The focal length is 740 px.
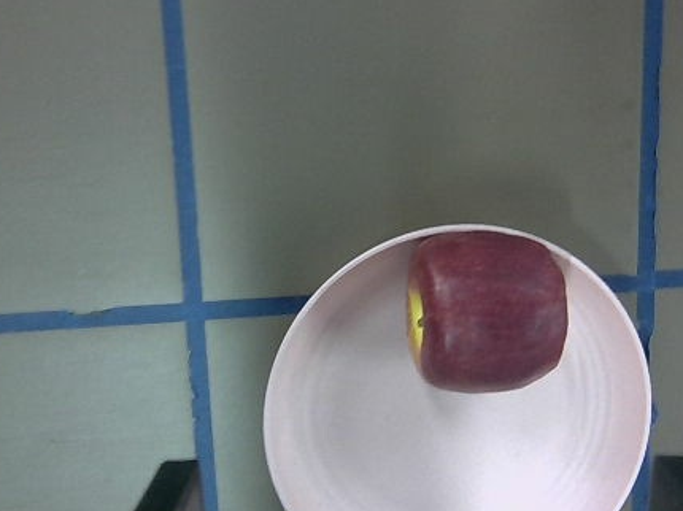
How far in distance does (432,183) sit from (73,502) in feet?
0.843

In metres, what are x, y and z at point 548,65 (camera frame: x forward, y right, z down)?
(0.381, 0.106, -0.097)

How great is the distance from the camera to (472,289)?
319mm

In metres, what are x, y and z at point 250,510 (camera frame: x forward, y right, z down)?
(0.403, -0.050, 0.140)

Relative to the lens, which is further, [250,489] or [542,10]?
[250,489]

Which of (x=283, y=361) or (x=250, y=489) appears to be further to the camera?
(x=250, y=489)

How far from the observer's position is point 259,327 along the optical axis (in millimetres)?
392

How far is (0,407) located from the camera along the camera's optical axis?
0.392 meters

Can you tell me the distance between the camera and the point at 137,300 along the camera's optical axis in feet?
1.274

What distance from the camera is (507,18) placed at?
37.8 centimetres

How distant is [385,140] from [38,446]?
24.4 centimetres

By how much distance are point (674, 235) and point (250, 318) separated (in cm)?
23.0

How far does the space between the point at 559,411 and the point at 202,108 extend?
0.246 m

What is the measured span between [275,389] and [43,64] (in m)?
0.196

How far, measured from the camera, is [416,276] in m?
0.342

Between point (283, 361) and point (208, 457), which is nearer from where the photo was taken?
point (283, 361)

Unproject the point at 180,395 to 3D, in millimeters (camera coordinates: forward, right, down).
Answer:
(395, -86, 75)

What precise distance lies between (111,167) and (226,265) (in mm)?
75

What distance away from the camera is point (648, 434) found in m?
0.404

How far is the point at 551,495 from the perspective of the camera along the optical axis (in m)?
0.396

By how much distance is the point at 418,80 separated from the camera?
1.246 feet
